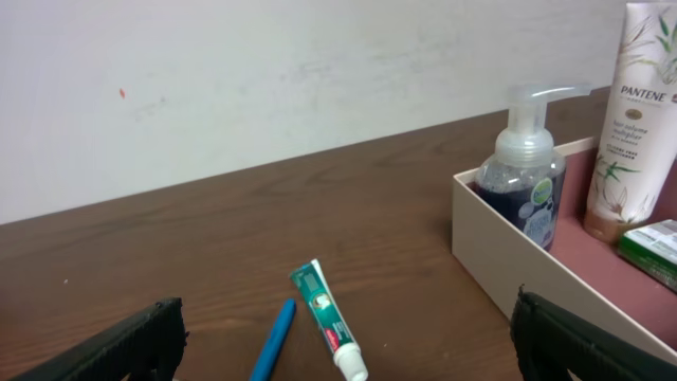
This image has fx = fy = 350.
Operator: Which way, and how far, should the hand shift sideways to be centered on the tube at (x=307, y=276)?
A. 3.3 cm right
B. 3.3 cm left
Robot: B
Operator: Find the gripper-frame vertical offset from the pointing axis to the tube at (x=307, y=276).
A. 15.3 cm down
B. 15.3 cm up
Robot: A
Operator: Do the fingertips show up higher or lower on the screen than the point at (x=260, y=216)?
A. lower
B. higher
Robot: A
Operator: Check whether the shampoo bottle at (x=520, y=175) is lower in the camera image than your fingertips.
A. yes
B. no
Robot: B
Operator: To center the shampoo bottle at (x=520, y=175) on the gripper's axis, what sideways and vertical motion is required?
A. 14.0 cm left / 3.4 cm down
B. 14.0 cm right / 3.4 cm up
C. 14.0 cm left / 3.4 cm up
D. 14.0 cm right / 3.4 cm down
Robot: D
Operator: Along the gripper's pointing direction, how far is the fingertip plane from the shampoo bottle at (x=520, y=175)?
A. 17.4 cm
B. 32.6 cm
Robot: A
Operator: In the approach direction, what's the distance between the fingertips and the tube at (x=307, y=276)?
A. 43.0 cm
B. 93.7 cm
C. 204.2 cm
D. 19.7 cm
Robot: D
